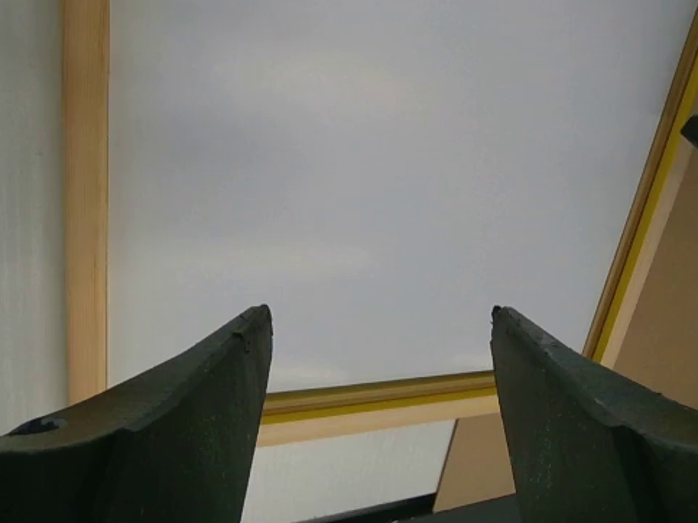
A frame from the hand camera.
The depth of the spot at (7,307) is 24.5 centimetres.
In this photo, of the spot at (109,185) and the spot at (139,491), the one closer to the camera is the spot at (139,491).
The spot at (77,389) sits 26.5 centimetres from the camera.
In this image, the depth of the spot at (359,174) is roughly 27.9 centimetres.
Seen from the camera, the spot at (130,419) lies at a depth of 7.9 centimetres.
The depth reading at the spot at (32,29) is 20.8 centimetres.
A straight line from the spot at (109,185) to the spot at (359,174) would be 11.2 centimetres long.
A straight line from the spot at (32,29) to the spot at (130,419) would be 18.7 centimetres long.
